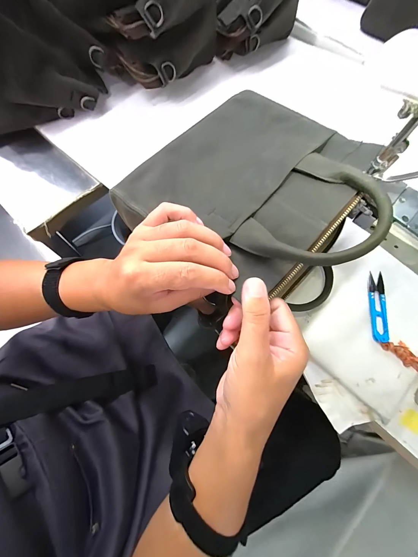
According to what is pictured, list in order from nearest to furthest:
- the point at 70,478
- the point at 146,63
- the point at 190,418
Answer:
the point at 190,418 → the point at 70,478 → the point at 146,63

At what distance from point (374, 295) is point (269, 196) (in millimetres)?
222

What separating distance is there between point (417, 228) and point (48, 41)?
578mm

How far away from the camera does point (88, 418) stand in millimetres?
339

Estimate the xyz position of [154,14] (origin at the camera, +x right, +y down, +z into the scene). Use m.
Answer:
(-0.084, -0.408, 0.371)

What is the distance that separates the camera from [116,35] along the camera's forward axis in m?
0.413

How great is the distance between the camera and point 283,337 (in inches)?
8.37

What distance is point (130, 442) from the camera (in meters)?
0.356

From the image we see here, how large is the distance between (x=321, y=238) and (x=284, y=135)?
0.140m

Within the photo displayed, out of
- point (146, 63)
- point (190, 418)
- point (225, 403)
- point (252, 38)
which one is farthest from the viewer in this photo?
point (252, 38)

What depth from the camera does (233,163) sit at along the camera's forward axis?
0.280m

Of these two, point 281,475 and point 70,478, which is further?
point 281,475

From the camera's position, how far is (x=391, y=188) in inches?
9.32

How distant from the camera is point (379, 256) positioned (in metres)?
0.357

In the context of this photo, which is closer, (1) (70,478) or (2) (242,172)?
(2) (242,172)

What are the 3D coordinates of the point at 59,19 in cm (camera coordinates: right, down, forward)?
(-22.8, -39.4, 36.4)

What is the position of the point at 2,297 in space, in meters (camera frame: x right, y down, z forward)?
(-0.239, 0.022, 0.278)

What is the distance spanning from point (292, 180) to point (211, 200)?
87mm

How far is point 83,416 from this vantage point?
341mm

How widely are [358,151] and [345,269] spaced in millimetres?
162

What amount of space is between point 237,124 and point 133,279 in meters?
0.242

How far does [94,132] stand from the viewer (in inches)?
19.10
